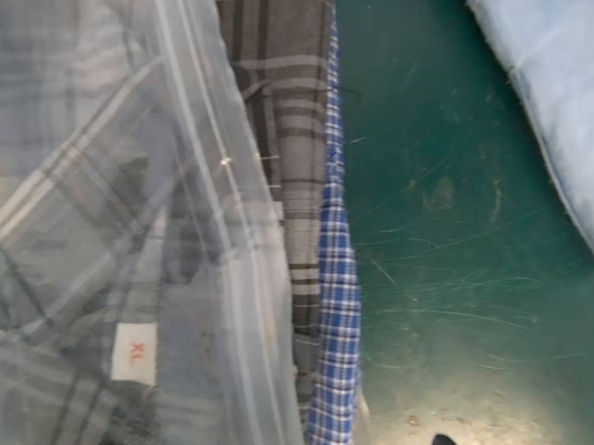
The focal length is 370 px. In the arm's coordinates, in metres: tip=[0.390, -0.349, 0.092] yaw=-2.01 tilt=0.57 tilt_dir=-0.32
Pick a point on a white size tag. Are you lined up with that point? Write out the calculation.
White size tag: at (134, 351)
Spot straight below the gripper: (281, 381)
Offset right in the image ≈ -0.054 m
Offset up in the image ≈ 0.007 m
Image right, in the arm's axes = (cos(yaw), sin(yaw)) = (cos(-2.01), sin(-2.01)) = (-0.425, -0.905)
Image up, in the arm's axes = (-sin(yaw), cos(yaw)) = (0.905, -0.425)
Move = offset right × image right + offset up × image up = -0.054 × (-0.425, -0.905) + 0.007 × (0.905, -0.425) = (0.029, 0.046) m
Target = tip + move = (0.390, -0.349) + (0.029, 0.046) = (0.419, -0.303) m
Distance to move = √(0.029² + 0.046²) = 0.054 m
Lined up (within 0.02 m)? 0.054 ≥ 0.02, so no
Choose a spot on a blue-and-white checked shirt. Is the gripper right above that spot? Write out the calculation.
Blue-and-white checked shirt: at (339, 276)
Spot straight below the gripper: (281, 381)
Offset right in the image ≈ 0.021 m
Offset up in the image ≈ 0.030 m
Image right, in the arm's axes = (cos(yaw), sin(yaw)) = (cos(-2.01), sin(-2.01)) = (-0.425, -0.905)
Image up, in the arm's axes = (-sin(yaw), cos(yaw)) = (0.905, -0.425)
Move = offset right × image right + offset up × image up = 0.021 × (-0.425, -0.905) + 0.030 × (0.905, -0.425) = (0.018, -0.032) m
Target = tip + move = (0.390, -0.349) + (0.018, -0.032) = (0.408, -0.381) m
Distance to move = √(0.018² + (-0.032)²) = 0.037 m
Lined up (within 0.02 m)? 0.037 ≥ 0.02, so no
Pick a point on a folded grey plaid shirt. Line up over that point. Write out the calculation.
Folded grey plaid shirt: at (283, 62)
Spot straight below the gripper: (281, 381)
Offset right in the image ≈ 0.001 m
Offset up in the image ≈ 0.106 m
Image right, in the arm's axes = (cos(yaw), sin(yaw)) = (cos(-2.01), sin(-2.01)) = (-0.425, -0.905)
Image up, in the arm's axes = (-sin(yaw), cos(yaw)) = (0.905, -0.425)
Move = offset right × image right + offset up × image up = 0.001 × (-0.425, -0.905) + 0.106 × (0.905, -0.425) = (0.096, -0.046) m
Target = tip + move = (0.390, -0.349) + (0.096, -0.046) = (0.486, -0.395) m
Distance to move = √(0.096² + (-0.046)²) = 0.106 m
Lined up to begin with (within 0.02 m)? 0.106 ≥ 0.02, so no
